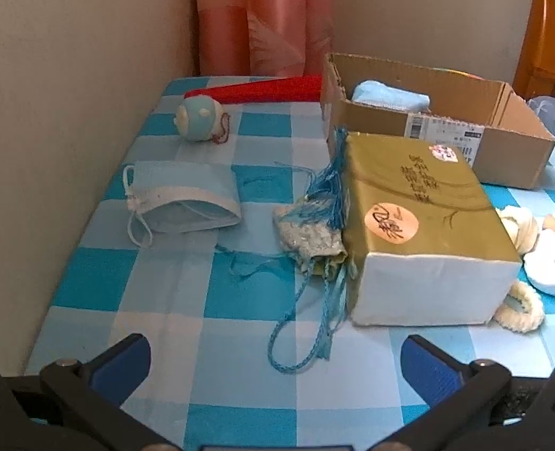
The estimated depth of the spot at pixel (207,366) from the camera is 20 centimeters.
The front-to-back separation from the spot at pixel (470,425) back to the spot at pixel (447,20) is 98 centimeters.
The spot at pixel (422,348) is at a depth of 12 centimeters.
